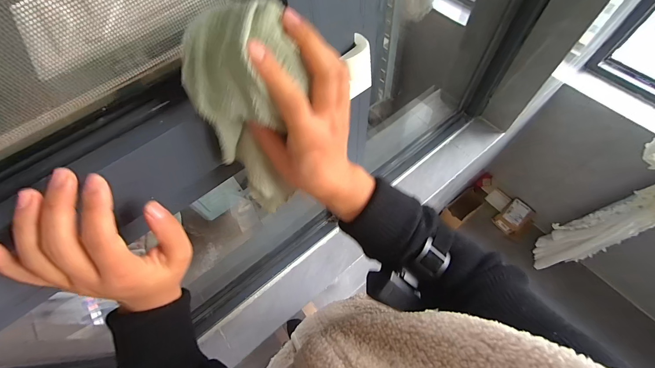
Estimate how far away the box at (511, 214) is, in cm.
139.0
